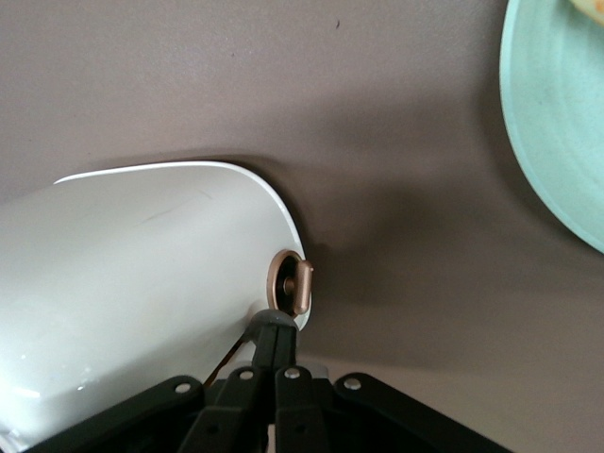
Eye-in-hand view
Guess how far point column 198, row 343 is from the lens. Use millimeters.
144 mm.
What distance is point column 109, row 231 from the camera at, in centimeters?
14.8 cm.
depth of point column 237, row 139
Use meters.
0.222 m.
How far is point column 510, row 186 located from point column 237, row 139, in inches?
6.0 in.
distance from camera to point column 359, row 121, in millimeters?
190 mm.
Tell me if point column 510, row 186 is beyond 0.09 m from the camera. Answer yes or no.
Yes.
